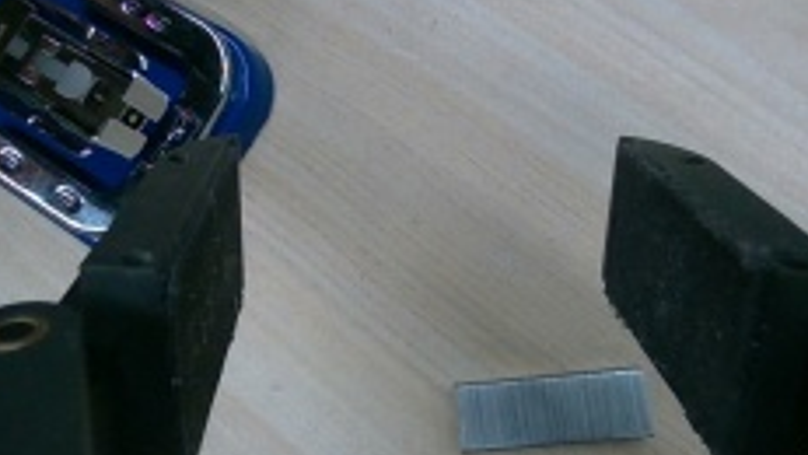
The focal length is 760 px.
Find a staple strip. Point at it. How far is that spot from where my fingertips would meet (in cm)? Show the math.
Where the fingertips would meet: at (419, 190), depth ≈ 11.2 cm
Staple strip: at (554, 411), depth ≈ 14.3 cm
Ahead = object depth − fingertip depth = 14.3 − 11.2 = 3.1 cm
Right of the fingertips ≈ 2.8 cm
Down from the fingertips ≈ 4.3 cm
Straight-line distance = √(ahead² + right² + down²) = √(3.1² + 2.8² + 4.3²) = 6.0 cm
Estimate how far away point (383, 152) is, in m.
0.170
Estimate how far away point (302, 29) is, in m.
0.181
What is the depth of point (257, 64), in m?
0.171
